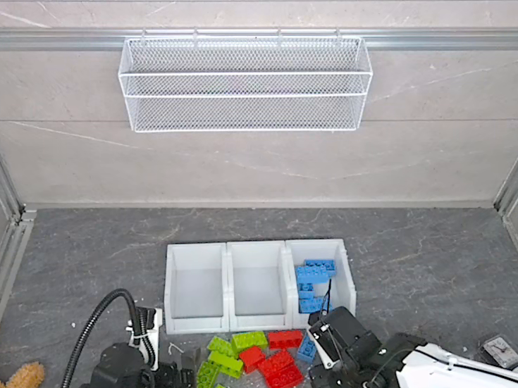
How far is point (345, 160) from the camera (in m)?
1.170
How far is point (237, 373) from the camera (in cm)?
93.8
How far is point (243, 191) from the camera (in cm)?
123.7
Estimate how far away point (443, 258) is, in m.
1.143
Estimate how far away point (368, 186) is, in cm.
122.2
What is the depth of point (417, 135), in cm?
112.1
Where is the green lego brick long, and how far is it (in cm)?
(231, 365), 94.3 cm
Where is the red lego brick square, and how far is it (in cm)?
(251, 358), 95.2 cm
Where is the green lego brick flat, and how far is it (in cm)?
(216, 345), 98.9 cm
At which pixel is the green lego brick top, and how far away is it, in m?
(240, 341), 0.965 m
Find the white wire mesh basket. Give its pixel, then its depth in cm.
(242, 98), 100.7 cm
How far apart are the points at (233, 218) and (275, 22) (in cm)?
44.3
